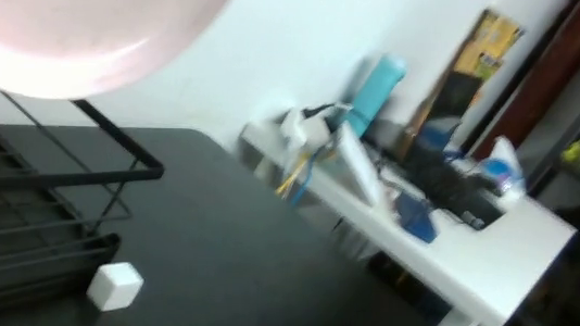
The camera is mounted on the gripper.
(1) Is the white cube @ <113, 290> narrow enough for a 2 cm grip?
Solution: nope
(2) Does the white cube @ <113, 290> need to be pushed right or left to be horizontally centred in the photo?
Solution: right
